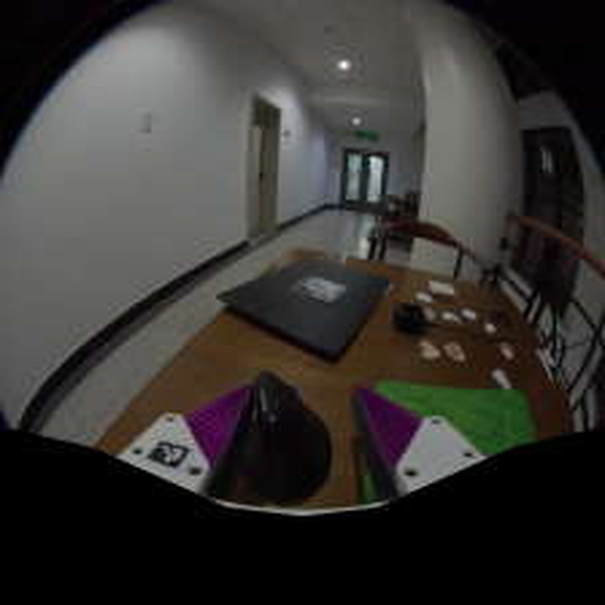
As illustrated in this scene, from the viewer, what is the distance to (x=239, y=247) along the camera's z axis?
280.0cm

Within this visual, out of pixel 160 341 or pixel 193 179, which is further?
pixel 193 179

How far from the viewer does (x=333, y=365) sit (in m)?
0.292

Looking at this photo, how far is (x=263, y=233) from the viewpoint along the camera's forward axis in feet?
12.082

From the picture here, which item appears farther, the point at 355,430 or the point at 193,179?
the point at 193,179

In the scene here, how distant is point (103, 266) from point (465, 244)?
237.5 cm

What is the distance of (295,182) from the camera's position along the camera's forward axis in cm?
396.7

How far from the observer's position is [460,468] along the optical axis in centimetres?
5.7

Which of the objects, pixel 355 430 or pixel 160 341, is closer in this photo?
pixel 355 430

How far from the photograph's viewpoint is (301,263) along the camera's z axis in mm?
577

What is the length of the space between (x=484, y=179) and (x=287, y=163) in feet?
10.495

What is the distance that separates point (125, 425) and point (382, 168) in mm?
6838

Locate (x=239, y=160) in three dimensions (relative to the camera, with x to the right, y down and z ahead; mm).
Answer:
(-714, -1574, 2232)

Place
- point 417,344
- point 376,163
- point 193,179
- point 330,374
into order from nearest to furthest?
point 330,374 < point 417,344 < point 193,179 < point 376,163

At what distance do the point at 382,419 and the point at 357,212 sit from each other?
278.86 inches

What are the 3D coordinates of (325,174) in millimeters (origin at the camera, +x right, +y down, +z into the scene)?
(596, -3381, 5616)

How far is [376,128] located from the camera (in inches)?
179.69

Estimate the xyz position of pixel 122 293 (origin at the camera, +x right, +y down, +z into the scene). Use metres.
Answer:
(-1.315, -0.063, 1.350)

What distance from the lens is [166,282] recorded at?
70.50 inches

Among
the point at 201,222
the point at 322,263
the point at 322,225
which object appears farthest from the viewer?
the point at 322,225

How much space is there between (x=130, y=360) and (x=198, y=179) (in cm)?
160.8

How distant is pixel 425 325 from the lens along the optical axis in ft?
1.238

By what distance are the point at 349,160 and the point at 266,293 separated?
6.596 meters
